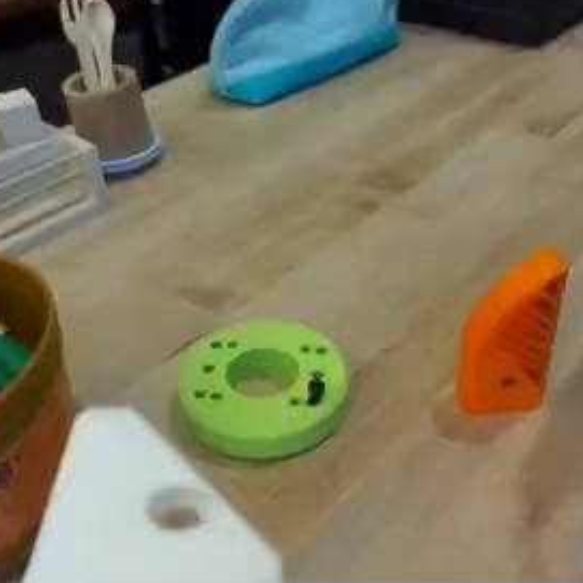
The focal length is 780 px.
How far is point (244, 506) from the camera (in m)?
0.361
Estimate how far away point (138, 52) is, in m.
2.821
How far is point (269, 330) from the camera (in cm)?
43.0
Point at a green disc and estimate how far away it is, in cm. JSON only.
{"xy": [265, 373], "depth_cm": 42.4}
